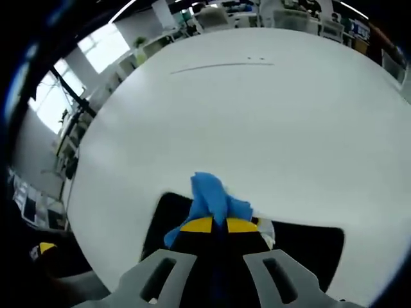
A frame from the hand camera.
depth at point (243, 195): 138 millimeters.
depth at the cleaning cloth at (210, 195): 114 millimeters.
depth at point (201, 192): 120 millimeters.
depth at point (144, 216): 156 millimeters.
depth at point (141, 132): 240 millimeters.
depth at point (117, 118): 319 millimeters.
